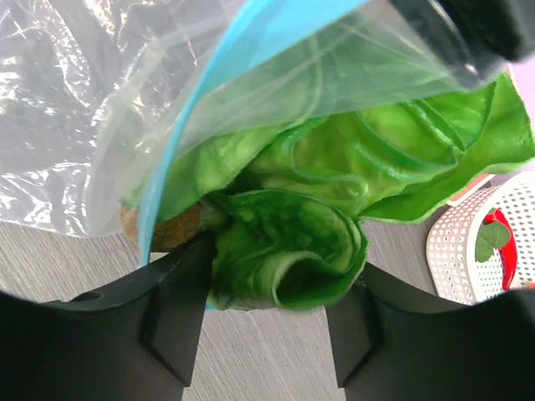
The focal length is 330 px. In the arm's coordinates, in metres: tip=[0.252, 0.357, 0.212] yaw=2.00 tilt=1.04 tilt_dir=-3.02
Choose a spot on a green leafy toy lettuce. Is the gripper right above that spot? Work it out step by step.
Green leafy toy lettuce: pixel (292, 242)
Where the gripper would land: (174, 232)
Error right in the picture ≈ -0.013 m (as if seen from straight overhead; perspective puts the point's pixel right of the landing spot)
Error up in the picture ≈ 0.000 m
Picture right, in the arm's axes = (cos(yaw), sin(yaw)) = (cos(2.00), sin(2.00)) = (-0.416, 0.909)
Picture up, in the arm's axes = (-sin(yaw), cos(yaw)) = (-0.909, -0.416)
Move = error right × picture right + error up × picture up = -0.013 × (-0.416, 0.909) + 0.000 × (-0.909, -0.416) = (0.005, -0.012) m
New position = tip + move = (0.252, 0.357) + (0.005, -0.012) = (0.257, 0.345) m
Distance to move = √(0.005² + (-0.012)²) = 0.013 m
Lined up (within 0.02 m)? 0.013 < 0.02, so yes
